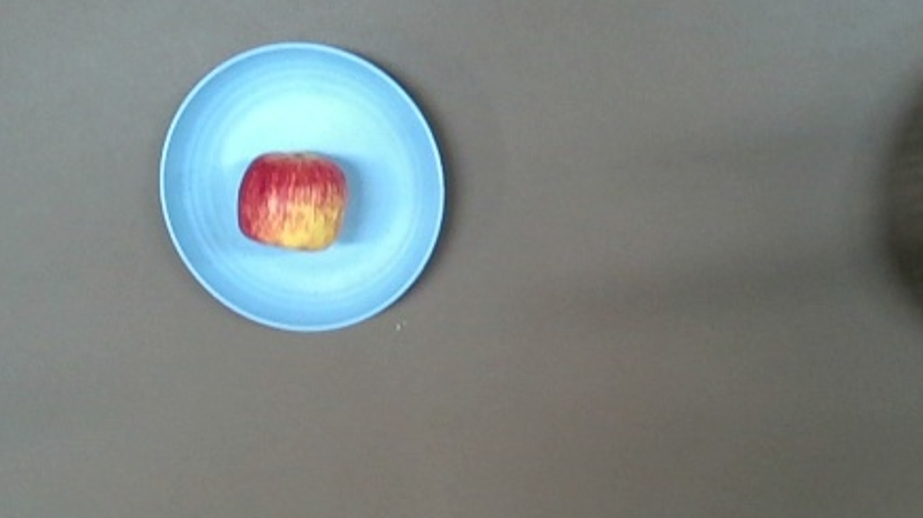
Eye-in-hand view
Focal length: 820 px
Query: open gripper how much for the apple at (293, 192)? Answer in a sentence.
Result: Edge to edge, the apple at (293, 192) spans 6.9 cm.
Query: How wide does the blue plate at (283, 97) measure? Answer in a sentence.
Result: In reality, the blue plate at (283, 97) is 19.8 cm wide.
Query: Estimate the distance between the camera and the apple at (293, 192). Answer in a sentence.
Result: Seen from the camera, the apple at (293, 192) lies at a depth of 51.6 cm.
